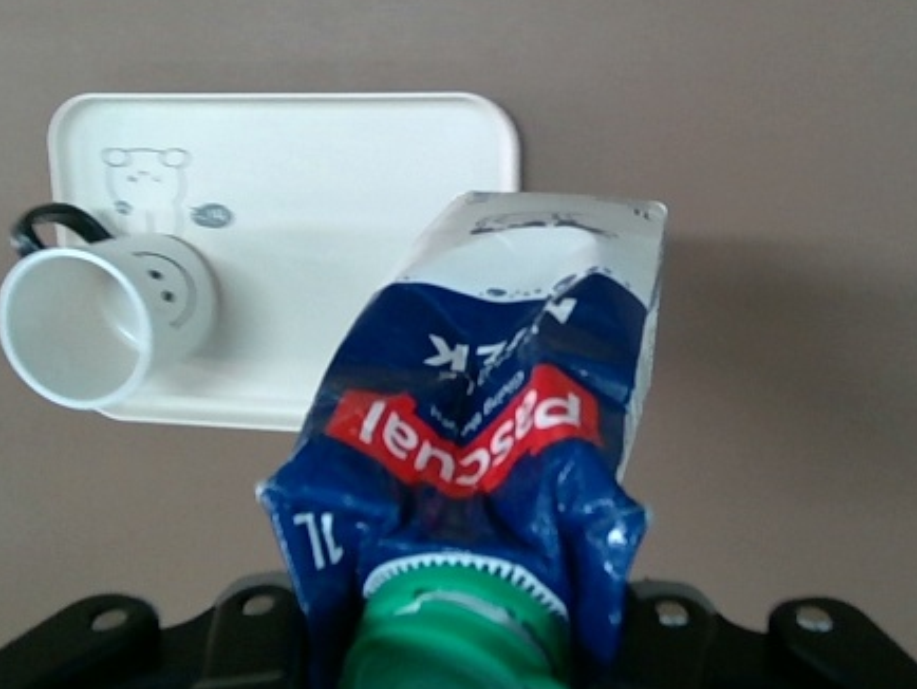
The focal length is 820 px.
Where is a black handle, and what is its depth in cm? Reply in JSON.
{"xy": [55, 212], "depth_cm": 51.8}
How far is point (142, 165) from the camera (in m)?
0.540
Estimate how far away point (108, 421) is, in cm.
57.6
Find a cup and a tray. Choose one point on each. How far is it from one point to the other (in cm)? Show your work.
Cup: at (104, 315), depth ≈ 52.0 cm
Tray: at (305, 195), depth ≈ 52.7 cm
Gap in the image plane ≈ 14.9 cm
Depth gap = 52.7 - 52.0 = 0.7 cm
Straight-line distance = sqrt(gap in the image plane^2 + depth gap^2) = sqrt(14.9^2 + 0.7^2) = 14.9 cm
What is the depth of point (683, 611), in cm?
11.4
